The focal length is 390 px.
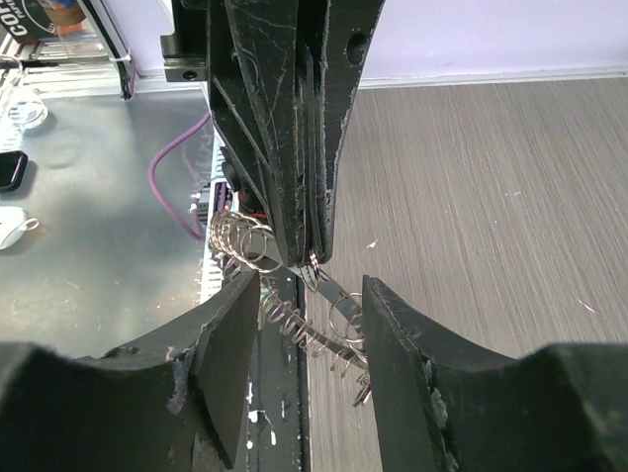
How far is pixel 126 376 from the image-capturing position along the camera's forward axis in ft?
0.149

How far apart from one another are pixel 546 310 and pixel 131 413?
0.560 metres

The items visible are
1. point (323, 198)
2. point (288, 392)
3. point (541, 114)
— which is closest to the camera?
point (323, 198)

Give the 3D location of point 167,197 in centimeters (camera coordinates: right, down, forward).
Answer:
(-22.6, -6.0, 59.9)

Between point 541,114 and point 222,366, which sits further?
point 541,114

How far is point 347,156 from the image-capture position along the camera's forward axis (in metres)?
0.631

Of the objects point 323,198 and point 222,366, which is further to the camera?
point 323,198

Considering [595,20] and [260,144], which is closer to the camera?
[260,144]

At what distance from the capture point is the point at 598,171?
60.3 centimetres

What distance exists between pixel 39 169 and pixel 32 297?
0.228 metres

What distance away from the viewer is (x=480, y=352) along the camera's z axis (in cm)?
7.4

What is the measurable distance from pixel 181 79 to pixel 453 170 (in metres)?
0.529

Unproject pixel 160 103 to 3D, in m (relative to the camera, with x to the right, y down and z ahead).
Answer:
(-0.277, -0.239, 0.697)

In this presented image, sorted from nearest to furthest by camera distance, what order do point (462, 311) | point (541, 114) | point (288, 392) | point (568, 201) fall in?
1. point (288, 392)
2. point (462, 311)
3. point (568, 201)
4. point (541, 114)

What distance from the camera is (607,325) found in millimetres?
489

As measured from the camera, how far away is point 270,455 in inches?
17.01

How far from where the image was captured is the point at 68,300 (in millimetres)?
522

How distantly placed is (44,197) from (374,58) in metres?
0.623

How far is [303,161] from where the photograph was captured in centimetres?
13.1

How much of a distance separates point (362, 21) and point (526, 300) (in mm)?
499

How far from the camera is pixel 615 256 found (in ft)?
1.750

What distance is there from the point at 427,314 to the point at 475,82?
0.457 m

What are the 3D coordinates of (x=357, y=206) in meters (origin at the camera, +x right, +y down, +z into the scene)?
(0.066, -0.045, 0.585)
